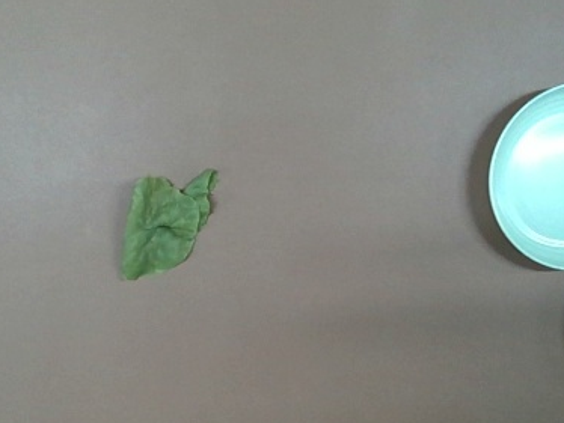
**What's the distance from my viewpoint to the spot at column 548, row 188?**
0.662 m, roughly.

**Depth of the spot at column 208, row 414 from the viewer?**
That's 0.640 m.

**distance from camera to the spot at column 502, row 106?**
Roughly 0.659 m.

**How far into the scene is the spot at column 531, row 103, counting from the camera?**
Around 0.634 m.

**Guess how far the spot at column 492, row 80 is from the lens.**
The depth is 0.657 m.

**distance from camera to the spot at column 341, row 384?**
The depth is 0.655 m.

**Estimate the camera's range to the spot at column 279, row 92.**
Estimated at 0.633 m.

